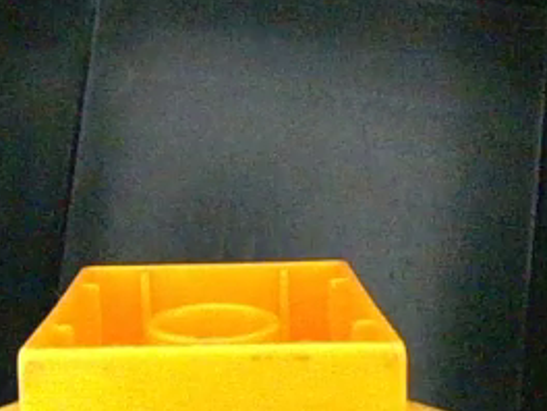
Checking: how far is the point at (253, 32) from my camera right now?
Its depth is about 17.4cm.
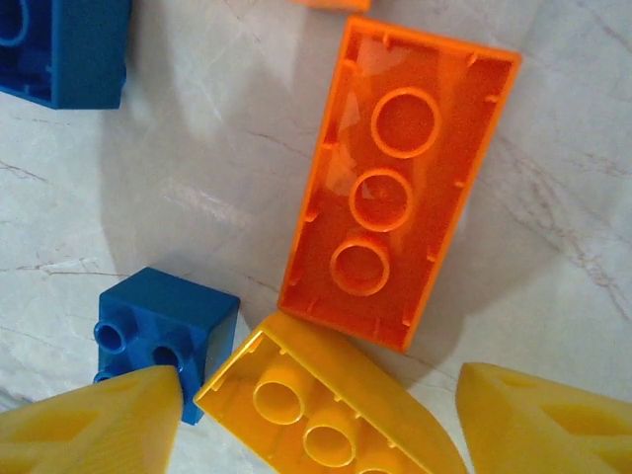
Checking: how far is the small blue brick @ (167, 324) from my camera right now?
Its depth is about 9.7cm.
